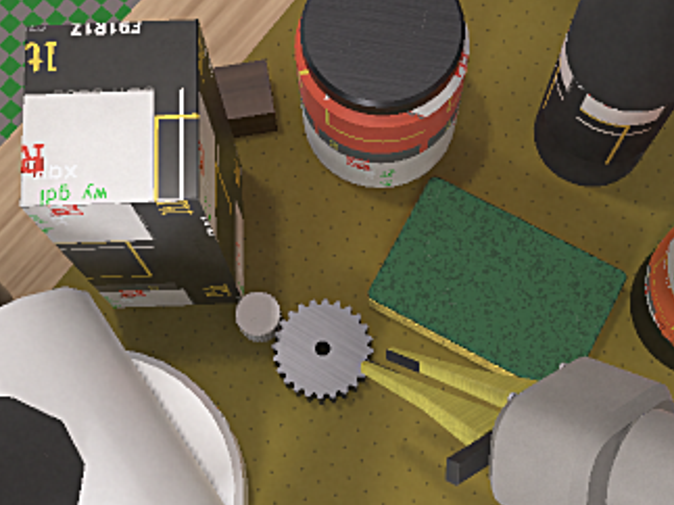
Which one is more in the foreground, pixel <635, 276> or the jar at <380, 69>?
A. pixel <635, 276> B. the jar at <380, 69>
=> B
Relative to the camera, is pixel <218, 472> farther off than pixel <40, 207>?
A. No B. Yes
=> B
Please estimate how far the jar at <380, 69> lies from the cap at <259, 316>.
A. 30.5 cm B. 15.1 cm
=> B
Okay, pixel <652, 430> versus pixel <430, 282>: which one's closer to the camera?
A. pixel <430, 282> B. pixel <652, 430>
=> B
